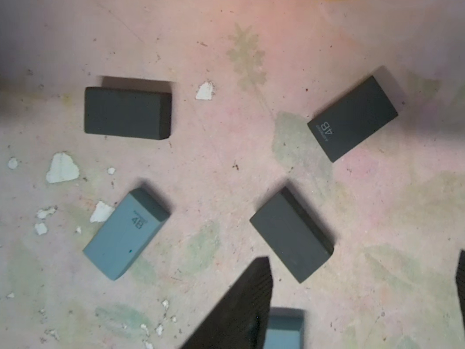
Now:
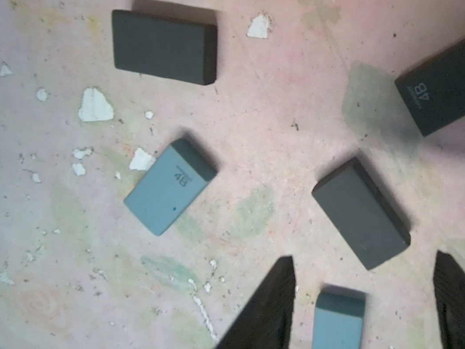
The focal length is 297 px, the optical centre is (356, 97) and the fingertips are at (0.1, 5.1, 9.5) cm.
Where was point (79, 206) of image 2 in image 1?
[37, 265]
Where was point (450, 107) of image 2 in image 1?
[348, 138]
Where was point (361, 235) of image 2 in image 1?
[292, 252]
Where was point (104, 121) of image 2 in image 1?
[70, 181]
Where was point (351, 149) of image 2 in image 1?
[282, 180]
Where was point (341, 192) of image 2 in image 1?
[273, 214]
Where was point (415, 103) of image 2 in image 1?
[322, 137]
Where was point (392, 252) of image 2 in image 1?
[318, 263]
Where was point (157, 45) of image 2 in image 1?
[121, 111]
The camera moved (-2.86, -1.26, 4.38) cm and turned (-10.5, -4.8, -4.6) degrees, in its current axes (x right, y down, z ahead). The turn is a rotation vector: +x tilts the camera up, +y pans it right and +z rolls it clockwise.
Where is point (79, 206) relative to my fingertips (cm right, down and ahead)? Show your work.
Same point in image 1: (37, 265)
Lens distortion: small, but non-square pixels can throw off triangulation
Estimated depth ~ 16.9 cm
Right of the camera ~ -15.8 cm
Down from the camera ~ 5.8 cm
Offset = (right, down, depth) - fingertips = (-15.8, 5.8, 16.9) - (0.1, 5.1, 9.5) = (-15.9, 0.7, 7.4) cm
Between the fingers? no
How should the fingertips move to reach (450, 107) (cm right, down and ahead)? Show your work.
Same point in image 1: (348, 138)
Lens distortion: small
Corrected for the turn = (348, 138) rotated by (10.5, 4.8, 4.6) degrees = (372, 84)
Shift in x = 372 - 450 = -78 px
Pixels from centre = 372 - 356 = 16 px
Depth = (focal length * move right - pixels from centre * move ahead) / shift = (297 * (-2.86) - 16 * 4.38) / (-78) = (-849.42 - 70.08) / (-78) = -919.5 / (-78) = 11.8 cm
Right of the camera = (x - centre x) * depth / focal length = (450 - 356) * 11.8 / 297 = 3.7 cm
Down from the camera = (y - centre y) * depth / focal length = (107 - 97) * 11.8 / 297 = 0.4 cm
Offset = (right, down, depth) - fingertips = (3.7, 0.4, 11.8) - (0.1, 5.1, 9.5) = (3.6, -4.7, 2.3) cm
Between the fingers? no
